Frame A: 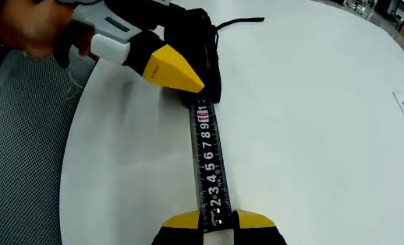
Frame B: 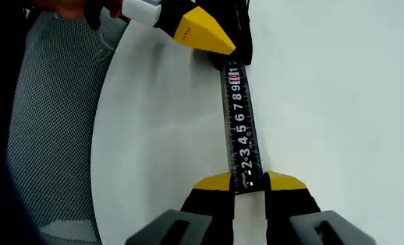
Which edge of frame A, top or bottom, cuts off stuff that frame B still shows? bottom
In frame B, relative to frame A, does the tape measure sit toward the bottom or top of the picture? top
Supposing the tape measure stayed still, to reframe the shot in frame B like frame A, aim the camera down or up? up
